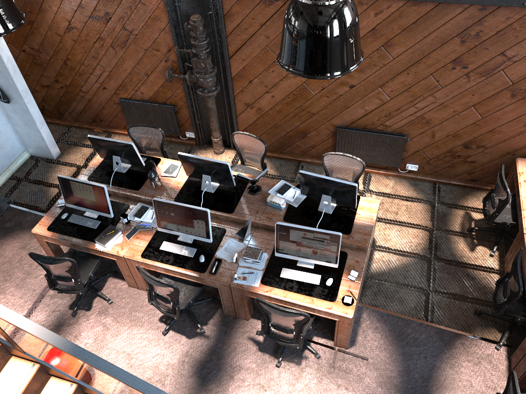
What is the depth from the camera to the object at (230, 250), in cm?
538.3
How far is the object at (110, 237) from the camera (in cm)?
558.8
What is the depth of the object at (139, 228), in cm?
564.5
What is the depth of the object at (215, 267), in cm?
521.4
